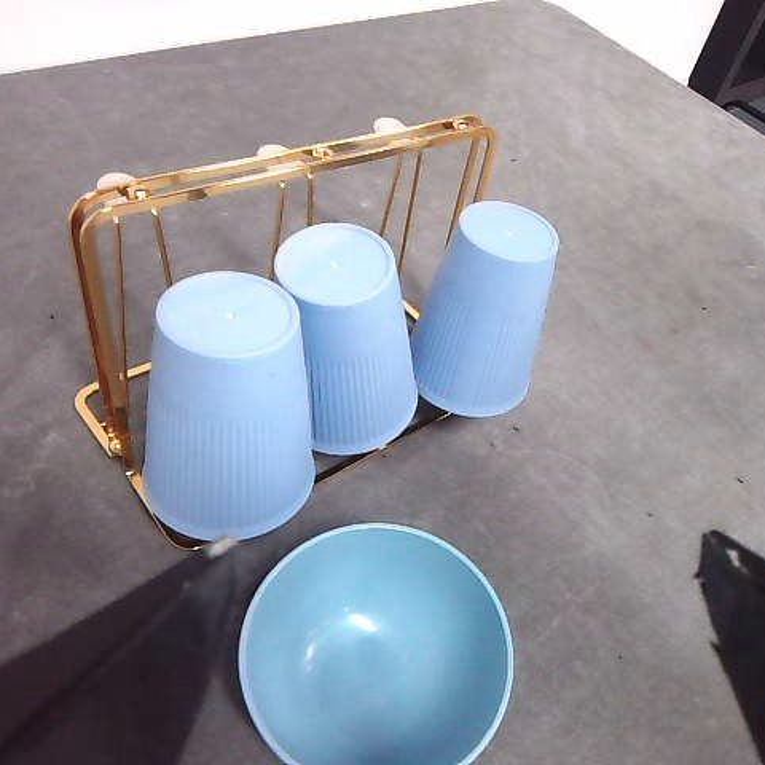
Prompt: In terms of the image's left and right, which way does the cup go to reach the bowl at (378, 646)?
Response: Right

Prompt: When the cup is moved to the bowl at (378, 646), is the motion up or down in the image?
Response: Down

